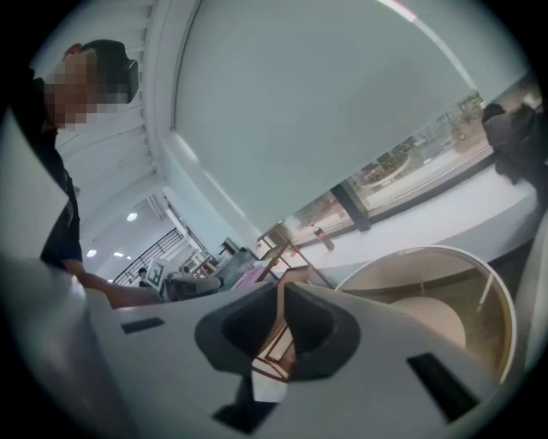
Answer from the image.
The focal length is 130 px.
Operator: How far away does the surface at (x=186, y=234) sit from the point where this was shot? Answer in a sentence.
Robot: It's 4894 millimeters away.
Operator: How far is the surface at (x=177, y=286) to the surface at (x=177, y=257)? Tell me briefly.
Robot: Approximately 6947 millimeters.
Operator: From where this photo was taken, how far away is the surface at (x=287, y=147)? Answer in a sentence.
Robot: Its depth is about 666 millimeters.
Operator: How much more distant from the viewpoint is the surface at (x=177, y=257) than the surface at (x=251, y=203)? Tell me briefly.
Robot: Just about 4003 millimeters.
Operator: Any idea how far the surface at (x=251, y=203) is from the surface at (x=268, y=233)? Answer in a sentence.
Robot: It's about 408 millimeters.
